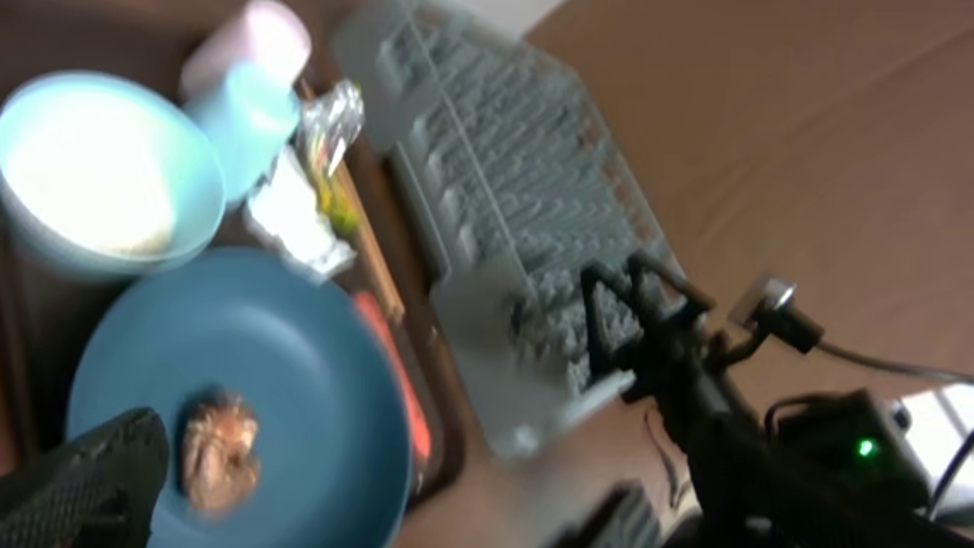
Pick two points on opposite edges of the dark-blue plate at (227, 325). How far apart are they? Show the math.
Actual size ≈ 19.5 cm
Opposite edges: (70, 399), (401, 399)
Size in pixels = 401 - 70 = 331 px
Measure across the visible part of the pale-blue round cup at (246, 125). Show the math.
Actual size ≈ 6.5 cm
Opposite edges: (216, 151), (290, 89)
Size in pixels = √((290 - 216)² + (151 - 89)²) = 97 px
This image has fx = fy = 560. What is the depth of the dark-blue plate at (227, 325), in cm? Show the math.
Depth = focal length × actual size / size in pixels = 560 × 19.5 / 331 = 33.0 cm
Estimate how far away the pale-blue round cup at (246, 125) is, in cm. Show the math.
Depth = focal length × actual size / size in pixels = 560 × 6.5 / 97 = 37.5 cm
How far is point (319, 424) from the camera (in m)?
0.370
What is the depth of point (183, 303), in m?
0.322
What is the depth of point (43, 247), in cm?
28.7
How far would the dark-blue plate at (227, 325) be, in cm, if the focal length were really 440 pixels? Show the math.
Depth = focal length × actual size / size in pixels = 440 × 19.5 / 331 = 25.9 cm
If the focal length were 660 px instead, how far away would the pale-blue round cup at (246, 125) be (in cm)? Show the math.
Depth = focal length × actual size / size in pixels = 660 × 6.5 / 97 = 44.2 cm
